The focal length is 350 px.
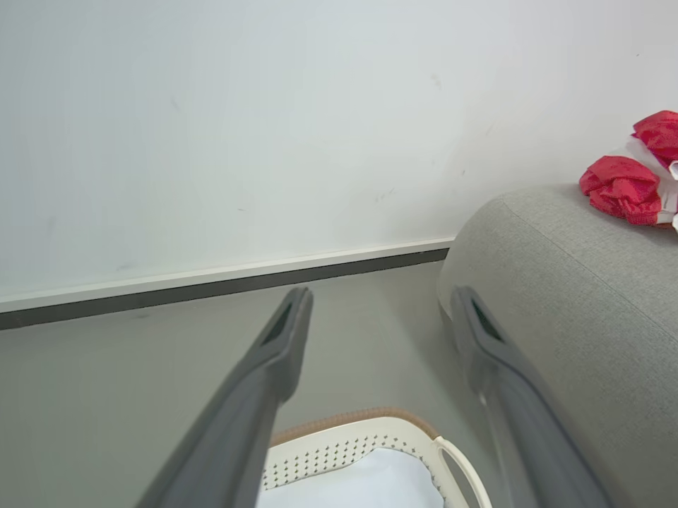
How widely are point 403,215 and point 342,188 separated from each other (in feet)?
0.585

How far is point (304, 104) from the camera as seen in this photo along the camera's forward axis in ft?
1.909

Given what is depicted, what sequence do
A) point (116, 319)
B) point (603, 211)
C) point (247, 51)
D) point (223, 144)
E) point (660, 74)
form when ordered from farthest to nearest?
point (660, 74) > point (116, 319) > point (223, 144) > point (247, 51) > point (603, 211)

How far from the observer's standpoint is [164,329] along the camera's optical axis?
0.672m

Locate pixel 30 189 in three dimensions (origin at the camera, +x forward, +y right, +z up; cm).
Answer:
(52.9, -44.6, 9.3)

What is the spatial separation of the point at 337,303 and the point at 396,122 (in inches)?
15.55

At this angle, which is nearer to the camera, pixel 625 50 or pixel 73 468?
pixel 73 468

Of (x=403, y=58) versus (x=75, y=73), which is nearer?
(x=75, y=73)

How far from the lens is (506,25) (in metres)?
0.604

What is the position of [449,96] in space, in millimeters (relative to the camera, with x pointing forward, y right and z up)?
(655, 213, 304)

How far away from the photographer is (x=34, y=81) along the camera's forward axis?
1.505 feet

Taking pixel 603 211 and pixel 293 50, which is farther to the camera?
pixel 293 50

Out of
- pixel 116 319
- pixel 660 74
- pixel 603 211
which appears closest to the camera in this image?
pixel 603 211

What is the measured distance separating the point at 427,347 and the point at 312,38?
0.586m

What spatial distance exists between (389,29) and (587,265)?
0.464m

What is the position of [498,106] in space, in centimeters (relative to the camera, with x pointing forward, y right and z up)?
(70.2, 33.5, 31.2)

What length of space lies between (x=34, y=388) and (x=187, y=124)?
476 millimetres

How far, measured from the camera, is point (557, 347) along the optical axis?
40.8cm

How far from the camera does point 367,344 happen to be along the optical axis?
68.5 centimetres

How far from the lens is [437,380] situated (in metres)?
0.631

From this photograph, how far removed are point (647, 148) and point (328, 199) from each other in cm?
51.9

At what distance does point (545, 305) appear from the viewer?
426 mm

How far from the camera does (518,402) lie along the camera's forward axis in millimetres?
64
